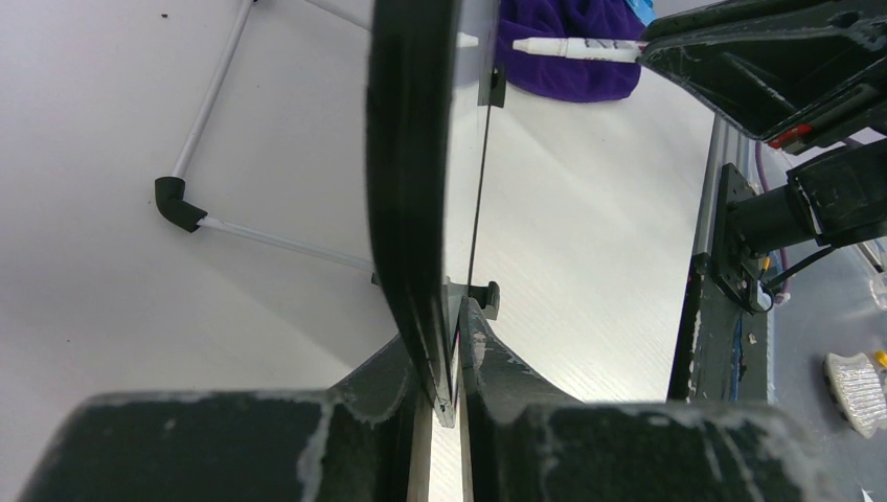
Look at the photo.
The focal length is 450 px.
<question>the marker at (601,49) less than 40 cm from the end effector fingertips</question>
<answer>Yes</answer>
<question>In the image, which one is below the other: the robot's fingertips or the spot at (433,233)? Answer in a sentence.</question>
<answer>The robot's fingertips appear below the spot at (433,233) in the image.</answer>
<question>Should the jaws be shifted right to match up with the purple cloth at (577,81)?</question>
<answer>Yes</answer>
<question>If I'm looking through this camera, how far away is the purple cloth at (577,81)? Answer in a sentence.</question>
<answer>Its depth is about 40.3 cm.</answer>
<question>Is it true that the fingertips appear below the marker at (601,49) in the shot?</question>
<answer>Yes.</answer>
